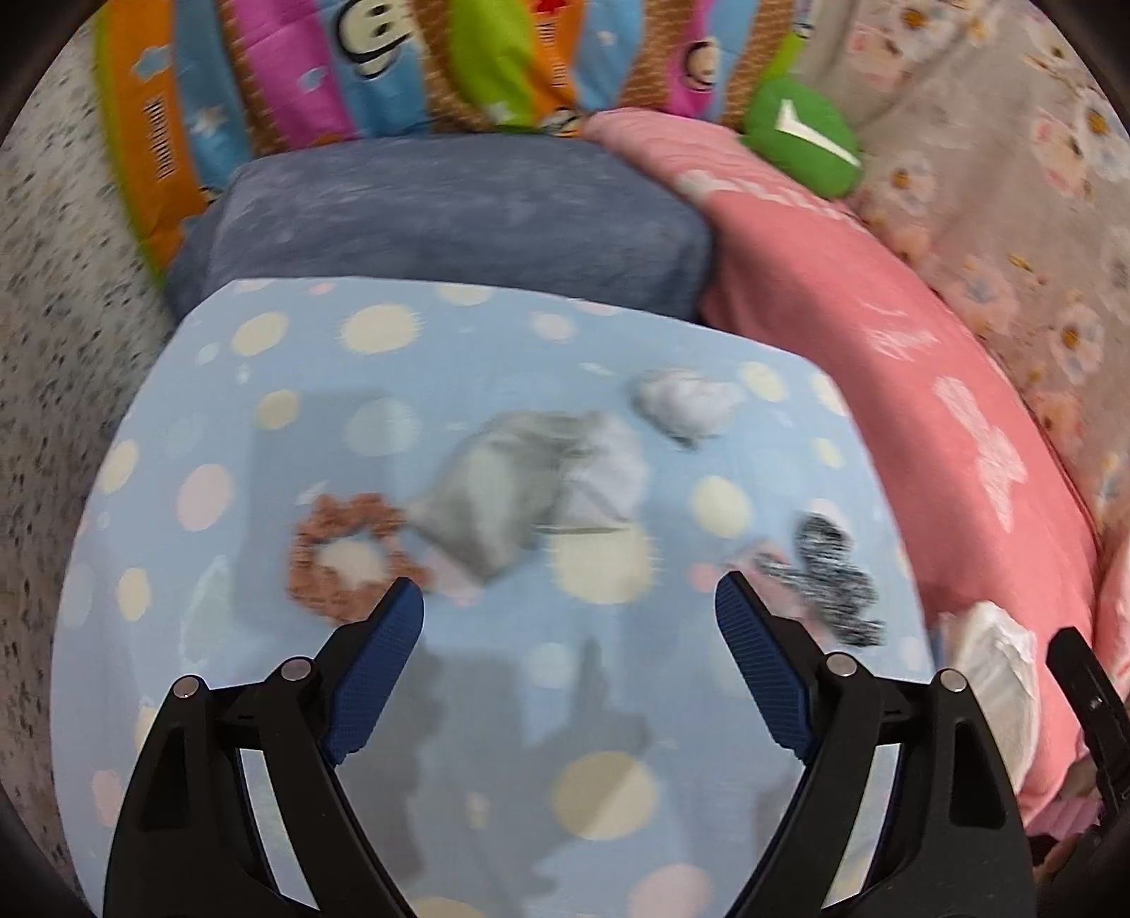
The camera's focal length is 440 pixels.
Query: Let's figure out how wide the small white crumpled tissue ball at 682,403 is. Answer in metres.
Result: Probably around 0.069 metres.
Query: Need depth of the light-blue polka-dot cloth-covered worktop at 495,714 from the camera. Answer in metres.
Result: I'd estimate 0.182 metres.
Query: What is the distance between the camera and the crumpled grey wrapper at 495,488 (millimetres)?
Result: Its depth is about 216 millimetres.
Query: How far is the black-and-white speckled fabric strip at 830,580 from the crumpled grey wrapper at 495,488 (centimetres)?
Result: Close to 23.0 centimetres.
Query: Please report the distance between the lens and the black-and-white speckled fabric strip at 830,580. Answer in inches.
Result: Around 9.9 inches.
